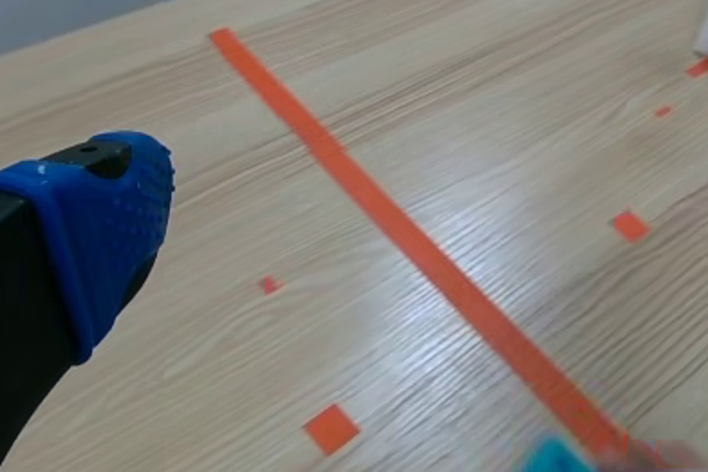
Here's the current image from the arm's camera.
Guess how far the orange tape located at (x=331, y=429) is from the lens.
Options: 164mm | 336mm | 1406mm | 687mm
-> 336mm
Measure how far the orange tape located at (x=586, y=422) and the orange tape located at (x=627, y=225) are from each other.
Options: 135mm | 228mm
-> 135mm
